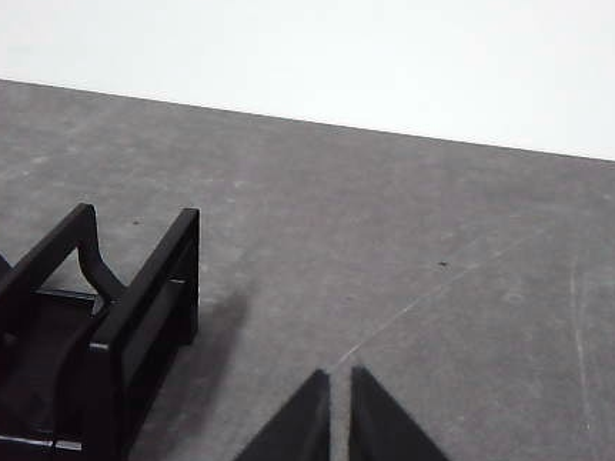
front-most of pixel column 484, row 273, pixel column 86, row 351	pixel column 86, row 351
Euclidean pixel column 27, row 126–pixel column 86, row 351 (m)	0.46
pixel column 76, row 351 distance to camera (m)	0.30
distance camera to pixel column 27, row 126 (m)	0.62
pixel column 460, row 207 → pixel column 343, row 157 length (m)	0.14
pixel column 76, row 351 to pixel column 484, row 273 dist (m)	0.28
